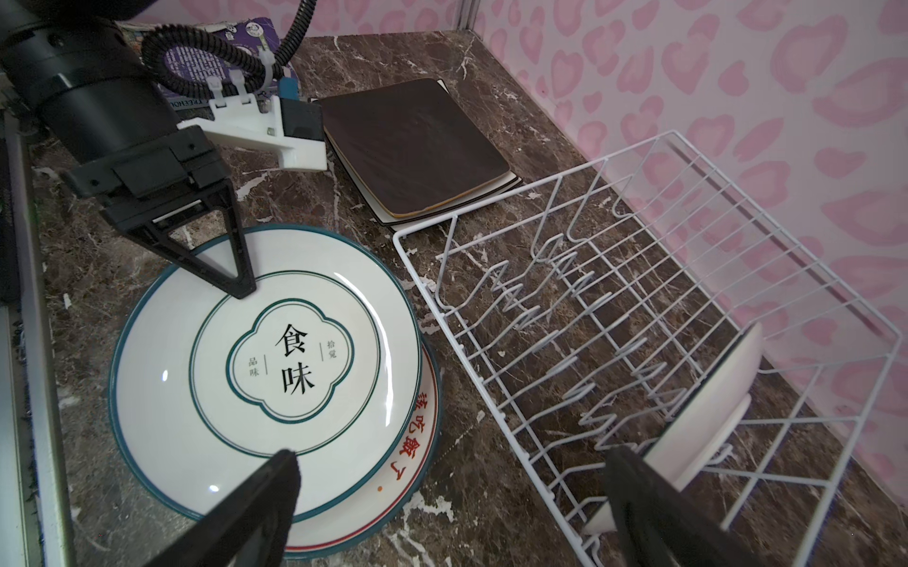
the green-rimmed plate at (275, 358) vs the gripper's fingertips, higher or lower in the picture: higher
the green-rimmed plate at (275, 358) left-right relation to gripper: left
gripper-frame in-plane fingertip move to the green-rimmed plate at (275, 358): 13 centimetres left, 7 centimetres down
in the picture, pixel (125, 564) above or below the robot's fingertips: below
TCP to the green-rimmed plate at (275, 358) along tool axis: 13 centimetres
